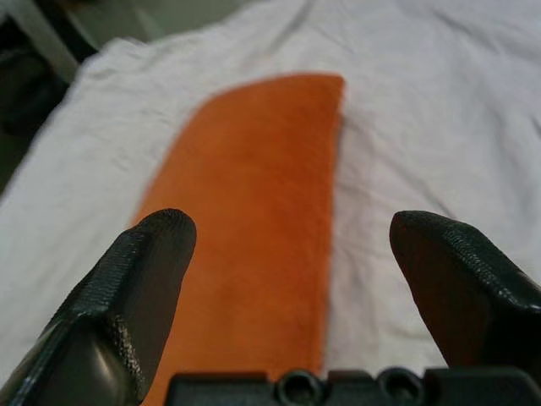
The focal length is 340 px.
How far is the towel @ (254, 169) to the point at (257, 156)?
0.8 in
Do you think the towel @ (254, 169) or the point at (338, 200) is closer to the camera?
The towel @ (254, 169)
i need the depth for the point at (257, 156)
13.4 in
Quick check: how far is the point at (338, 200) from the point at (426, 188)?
3.8 in
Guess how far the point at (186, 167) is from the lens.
14.4 in
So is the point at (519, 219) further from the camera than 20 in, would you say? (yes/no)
No
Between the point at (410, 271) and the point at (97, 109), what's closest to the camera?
The point at (410, 271)
